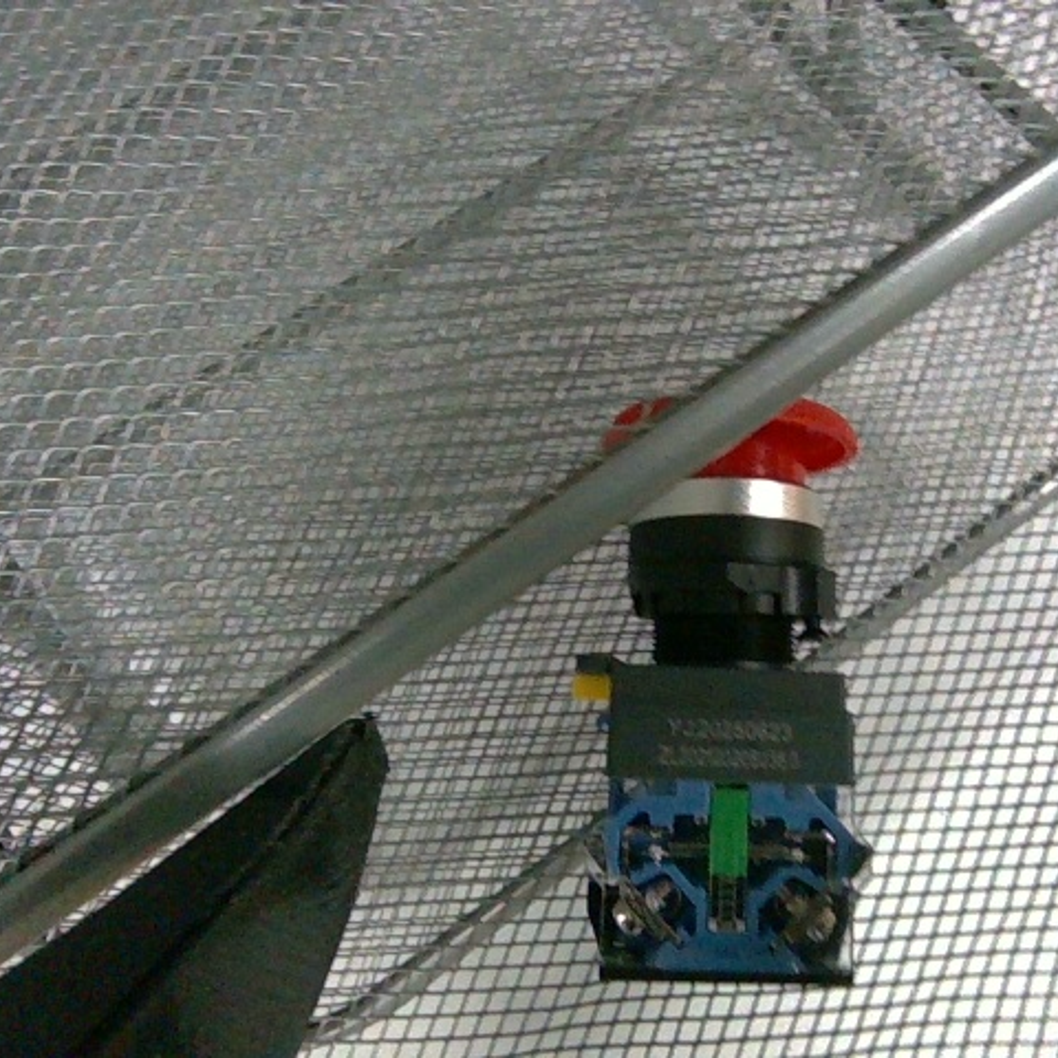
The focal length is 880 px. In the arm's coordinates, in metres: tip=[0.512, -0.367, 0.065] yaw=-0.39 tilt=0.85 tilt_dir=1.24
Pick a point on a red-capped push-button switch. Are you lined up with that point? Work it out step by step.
Red-capped push-button switch: at (726, 739)
Spot straight below the gripper: (726, 738)
Error right in the picture ~ 0.000 m
Error up in the picture ~ 0.000 m
Picture right, in the arm's axes = (cos(yaw), sin(yaw)) = (cos(-0.39), sin(-0.39)) = (0.925, -0.380)
Picture up, in the arm's axes = (-sin(yaw), cos(yaw)) = (0.380, 0.925)
Move = error right * picture right + error up * picture up = 0.000 * (0.925, -0.380) + 0.000 * (0.380, 0.925) = (0.000, 0.000) m
Target = tip + move = (0.512, -0.367) + (0.000, 0.000) = (0.512, -0.367) m
Length of the move = sqrt(0.000**2 + 0.000**2) = 0.000 m
Lined up (within 0.02 m)? 0.000 < 0.02, so yes
